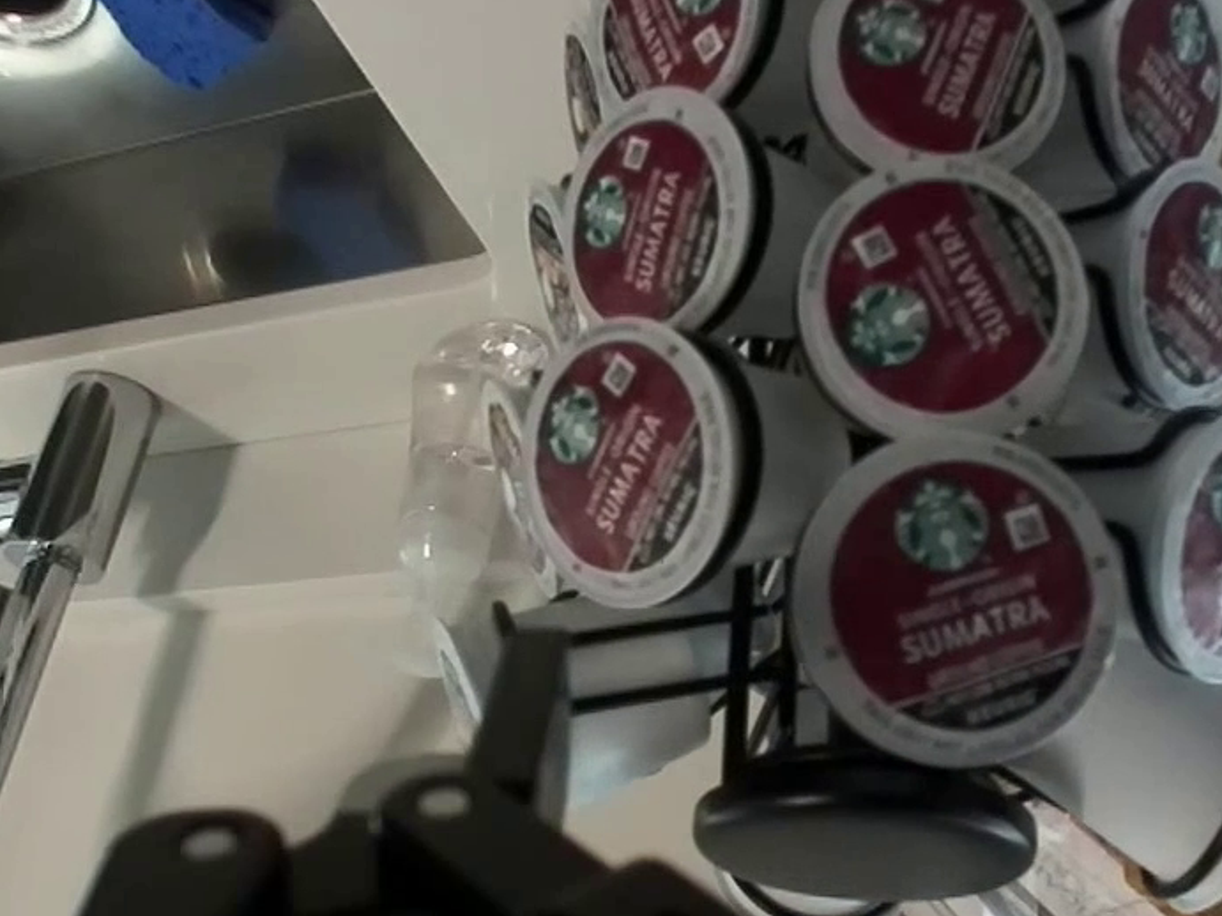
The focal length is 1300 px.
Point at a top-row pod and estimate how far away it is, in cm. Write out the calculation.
Location: (961, 596)
Edge pixels: (908, 759), (1004, 442)
Span in pixels = sqrt((1004 - 908)^2 + (759 - 442)^2) = 331 px
Real span ≈ 4.9 cm
Distance from the camera = focal length * real span / span in pixels = 1300 * 4.9 / 331 = 19.2 cm
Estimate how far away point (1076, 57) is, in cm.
27.4
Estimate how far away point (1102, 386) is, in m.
0.255
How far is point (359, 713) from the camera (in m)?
0.706
